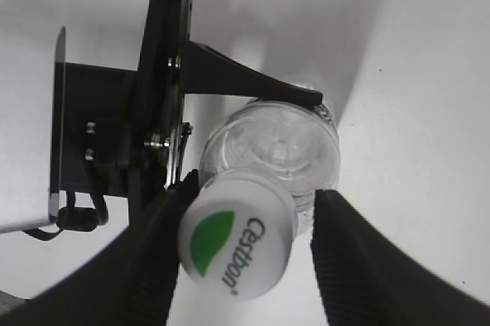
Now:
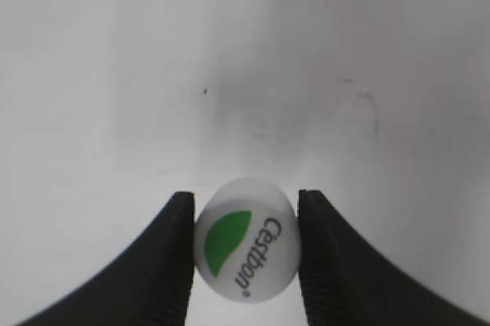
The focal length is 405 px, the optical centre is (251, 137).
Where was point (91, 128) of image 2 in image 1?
out of view
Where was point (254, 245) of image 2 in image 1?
moved
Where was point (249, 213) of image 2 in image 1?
moved
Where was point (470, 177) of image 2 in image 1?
out of view
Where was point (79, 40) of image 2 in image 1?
out of view
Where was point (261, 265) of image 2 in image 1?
moved
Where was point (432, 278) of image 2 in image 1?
out of view
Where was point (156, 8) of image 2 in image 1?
out of view
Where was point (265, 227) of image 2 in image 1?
moved
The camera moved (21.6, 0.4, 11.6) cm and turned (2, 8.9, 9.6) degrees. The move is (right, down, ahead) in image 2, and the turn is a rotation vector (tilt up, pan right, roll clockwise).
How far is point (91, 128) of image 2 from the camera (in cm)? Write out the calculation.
In image 1: out of view, so can't triangulate
Depth by eye ≈ 15.8 cm
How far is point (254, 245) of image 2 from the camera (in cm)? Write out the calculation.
In image 1: it moved, so can't triangulate
Depth by eye ≈ 10.2 cm
